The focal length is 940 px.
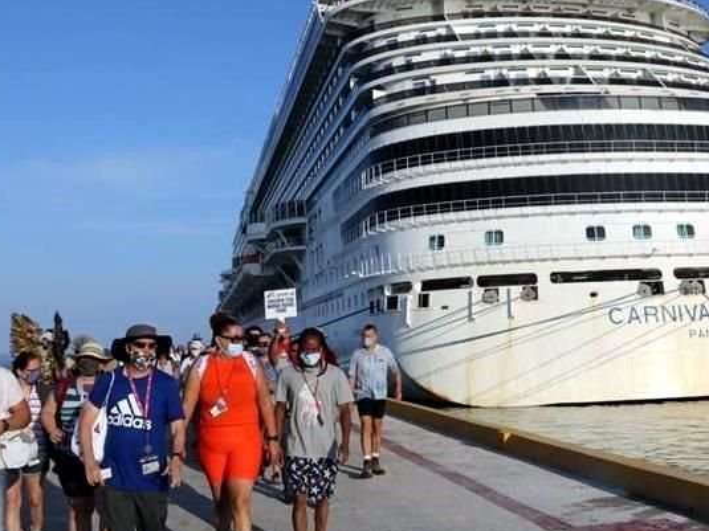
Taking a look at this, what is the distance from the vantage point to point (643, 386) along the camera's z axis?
22.2 m

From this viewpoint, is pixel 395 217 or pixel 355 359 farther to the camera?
pixel 395 217

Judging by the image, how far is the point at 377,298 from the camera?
84.0ft

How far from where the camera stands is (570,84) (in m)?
29.3

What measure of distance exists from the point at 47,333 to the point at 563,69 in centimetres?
2194

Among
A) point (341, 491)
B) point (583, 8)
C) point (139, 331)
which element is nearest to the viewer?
point (139, 331)

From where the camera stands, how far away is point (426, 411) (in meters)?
16.1

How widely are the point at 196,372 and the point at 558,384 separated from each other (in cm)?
1723

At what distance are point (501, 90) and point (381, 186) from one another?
16.3ft

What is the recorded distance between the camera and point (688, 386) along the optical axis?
22256mm

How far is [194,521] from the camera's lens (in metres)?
8.43

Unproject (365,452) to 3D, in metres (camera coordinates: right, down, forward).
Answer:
(0.12, 2.10, 10.55)

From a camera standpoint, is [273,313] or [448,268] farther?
[448,268]

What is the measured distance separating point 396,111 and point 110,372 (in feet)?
71.9

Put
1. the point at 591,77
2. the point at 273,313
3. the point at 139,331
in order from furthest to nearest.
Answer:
the point at 591,77 → the point at 273,313 → the point at 139,331

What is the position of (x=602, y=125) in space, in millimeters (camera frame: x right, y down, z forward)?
(6249, -3542, 23479)

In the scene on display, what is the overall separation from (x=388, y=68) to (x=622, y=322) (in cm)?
1358

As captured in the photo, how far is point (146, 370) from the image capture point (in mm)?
5594

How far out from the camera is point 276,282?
4765 cm

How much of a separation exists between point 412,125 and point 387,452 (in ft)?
46.7

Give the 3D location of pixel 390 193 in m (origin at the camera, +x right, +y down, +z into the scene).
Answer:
(0.96, -1.91, 25.09)

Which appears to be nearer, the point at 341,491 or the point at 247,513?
the point at 247,513

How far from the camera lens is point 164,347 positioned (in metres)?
11.7
